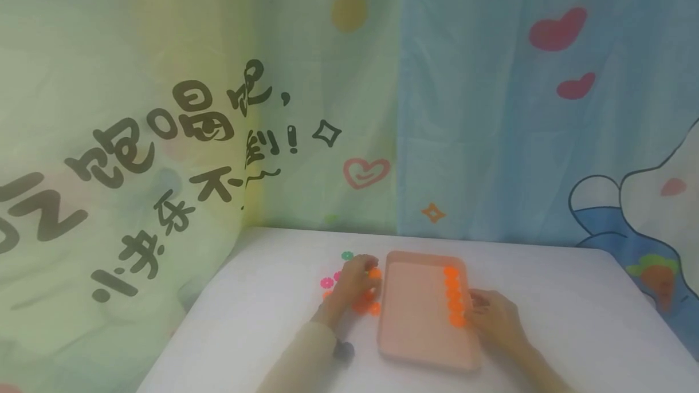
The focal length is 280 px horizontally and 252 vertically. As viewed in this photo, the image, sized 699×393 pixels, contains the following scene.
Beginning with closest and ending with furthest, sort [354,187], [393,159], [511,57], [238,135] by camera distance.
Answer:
[511,57] < [238,135] < [393,159] < [354,187]

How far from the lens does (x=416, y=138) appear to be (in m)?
0.628

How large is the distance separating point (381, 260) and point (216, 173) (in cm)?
44.9

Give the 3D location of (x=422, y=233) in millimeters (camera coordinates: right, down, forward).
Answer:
(207, 118, 810)

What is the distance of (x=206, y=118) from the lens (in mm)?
542

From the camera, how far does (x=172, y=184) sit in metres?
0.572

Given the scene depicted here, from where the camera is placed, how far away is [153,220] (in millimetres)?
529

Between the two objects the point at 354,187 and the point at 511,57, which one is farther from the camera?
the point at 354,187

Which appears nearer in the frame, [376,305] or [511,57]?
[511,57]

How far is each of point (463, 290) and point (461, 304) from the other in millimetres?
35

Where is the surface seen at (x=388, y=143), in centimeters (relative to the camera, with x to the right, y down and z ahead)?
(9.0, -13.7, 66.6)

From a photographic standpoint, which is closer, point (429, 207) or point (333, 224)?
point (429, 207)

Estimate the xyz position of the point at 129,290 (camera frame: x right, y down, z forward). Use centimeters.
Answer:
(-39.1, 18.6, 48.6)

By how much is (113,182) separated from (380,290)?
0.559 metres

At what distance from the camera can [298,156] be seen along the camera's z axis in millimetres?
718

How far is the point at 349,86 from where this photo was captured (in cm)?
58.8

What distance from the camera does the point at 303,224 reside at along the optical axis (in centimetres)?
89.1

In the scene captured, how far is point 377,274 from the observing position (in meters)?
0.662

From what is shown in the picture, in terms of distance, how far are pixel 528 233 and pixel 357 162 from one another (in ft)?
1.648

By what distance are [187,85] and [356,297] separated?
21.94 inches

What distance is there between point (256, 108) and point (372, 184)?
1.156ft

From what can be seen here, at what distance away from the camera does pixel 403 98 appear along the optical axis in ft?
1.899

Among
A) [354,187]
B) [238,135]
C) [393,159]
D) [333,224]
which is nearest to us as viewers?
[238,135]
